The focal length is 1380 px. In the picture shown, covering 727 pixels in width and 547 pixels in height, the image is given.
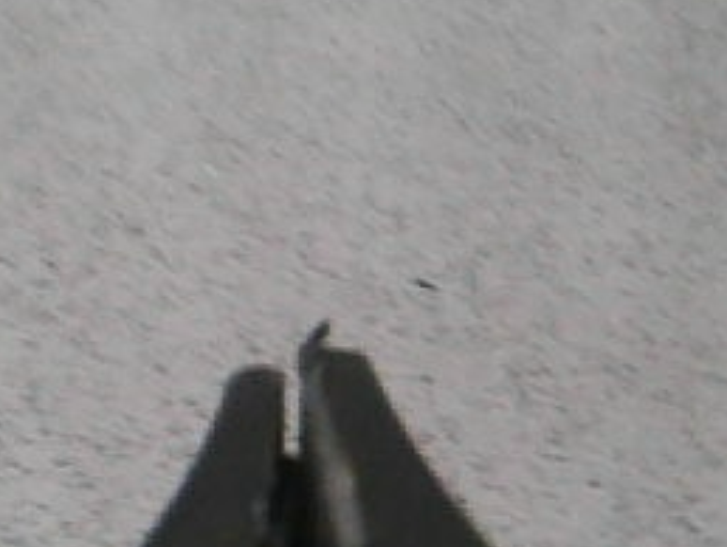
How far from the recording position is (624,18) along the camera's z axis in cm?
47.8

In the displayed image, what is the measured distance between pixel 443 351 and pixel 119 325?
0.087 metres

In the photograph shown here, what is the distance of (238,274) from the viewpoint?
38.8cm

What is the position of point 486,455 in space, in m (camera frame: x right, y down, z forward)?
(0.029, 0.042, 0.340)

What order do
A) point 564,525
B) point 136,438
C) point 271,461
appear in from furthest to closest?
point 136,438 > point 564,525 > point 271,461

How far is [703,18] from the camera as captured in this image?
1.562 ft

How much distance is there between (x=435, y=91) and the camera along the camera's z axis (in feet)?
1.475

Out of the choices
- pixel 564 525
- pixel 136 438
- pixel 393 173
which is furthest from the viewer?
pixel 393 173

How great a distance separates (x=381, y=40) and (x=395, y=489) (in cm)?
39.1

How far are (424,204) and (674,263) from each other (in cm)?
7.2

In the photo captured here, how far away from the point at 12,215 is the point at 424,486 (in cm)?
33.5

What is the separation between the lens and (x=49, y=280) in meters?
0.389

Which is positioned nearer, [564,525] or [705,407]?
[564,525]

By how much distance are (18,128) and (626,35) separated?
8.08 inches

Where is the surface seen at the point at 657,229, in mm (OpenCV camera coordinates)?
(82, -13, 397)

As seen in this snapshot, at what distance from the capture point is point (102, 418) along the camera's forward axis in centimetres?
35.1

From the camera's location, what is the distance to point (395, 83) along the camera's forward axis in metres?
0.453

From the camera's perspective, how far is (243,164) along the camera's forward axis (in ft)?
1.393

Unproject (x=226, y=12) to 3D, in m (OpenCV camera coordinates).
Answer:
(-0.049, -0.093, 0.490)

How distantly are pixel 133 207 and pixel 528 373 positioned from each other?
12.9 cm

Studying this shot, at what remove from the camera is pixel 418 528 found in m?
0.089

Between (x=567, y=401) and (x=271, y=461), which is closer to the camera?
(x=271, y=461)

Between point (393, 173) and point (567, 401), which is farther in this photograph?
point (393, 173)
